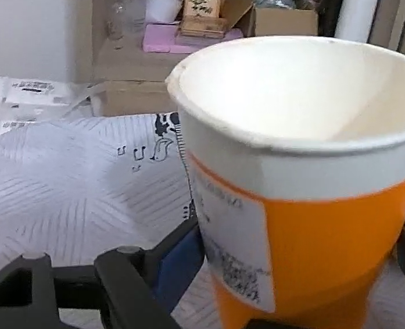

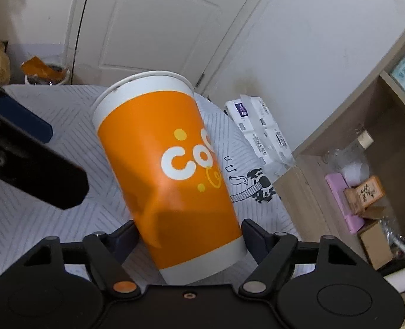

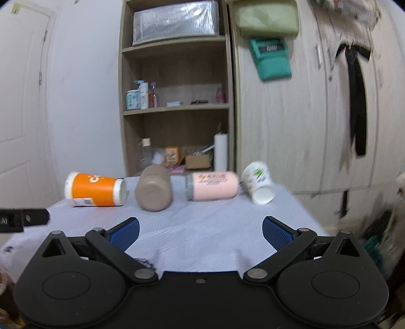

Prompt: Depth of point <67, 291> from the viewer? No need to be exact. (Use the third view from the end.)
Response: 97 mm

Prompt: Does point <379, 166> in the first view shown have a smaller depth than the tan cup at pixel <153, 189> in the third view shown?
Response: yes

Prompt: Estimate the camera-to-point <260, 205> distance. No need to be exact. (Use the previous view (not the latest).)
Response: 219 mm

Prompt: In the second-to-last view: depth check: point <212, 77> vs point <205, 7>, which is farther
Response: point <212, 77>

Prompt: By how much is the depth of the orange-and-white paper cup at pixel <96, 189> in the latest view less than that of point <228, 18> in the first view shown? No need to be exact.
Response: 392 mm

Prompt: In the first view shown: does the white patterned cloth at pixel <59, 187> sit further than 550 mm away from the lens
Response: no

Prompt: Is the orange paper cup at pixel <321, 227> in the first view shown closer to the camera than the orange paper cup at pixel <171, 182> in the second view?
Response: yes

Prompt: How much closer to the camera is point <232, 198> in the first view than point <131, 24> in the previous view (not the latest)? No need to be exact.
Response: 754 mm

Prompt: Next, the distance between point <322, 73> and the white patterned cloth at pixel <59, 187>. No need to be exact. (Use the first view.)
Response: 200 mm

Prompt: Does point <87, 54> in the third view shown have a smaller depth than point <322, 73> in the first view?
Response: no

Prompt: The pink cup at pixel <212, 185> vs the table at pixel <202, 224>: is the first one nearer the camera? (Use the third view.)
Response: no

